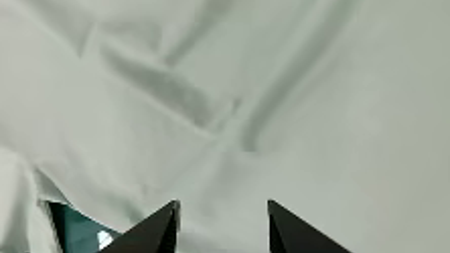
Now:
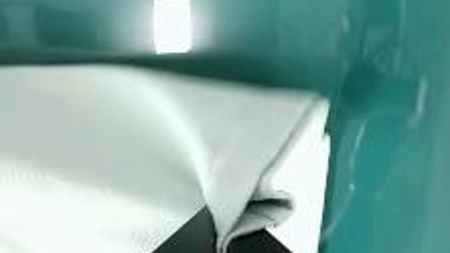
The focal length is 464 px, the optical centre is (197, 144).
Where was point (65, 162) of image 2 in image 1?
out of view
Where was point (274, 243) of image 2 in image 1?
on the gripper
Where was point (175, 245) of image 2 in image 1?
on the gripper
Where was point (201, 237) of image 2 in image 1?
on the gripper
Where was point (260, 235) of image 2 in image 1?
on the gripper
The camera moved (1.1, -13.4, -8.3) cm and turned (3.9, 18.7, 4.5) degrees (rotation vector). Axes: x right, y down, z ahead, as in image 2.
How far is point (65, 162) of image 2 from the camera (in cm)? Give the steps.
Same point in image 1: out of view, so can't triangulate
Depth ≈ 25.0 cm
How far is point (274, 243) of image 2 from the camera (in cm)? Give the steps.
Same point in image 1: it moves with the camera, so can't triangulate
Depth ≈ 12.7 cm
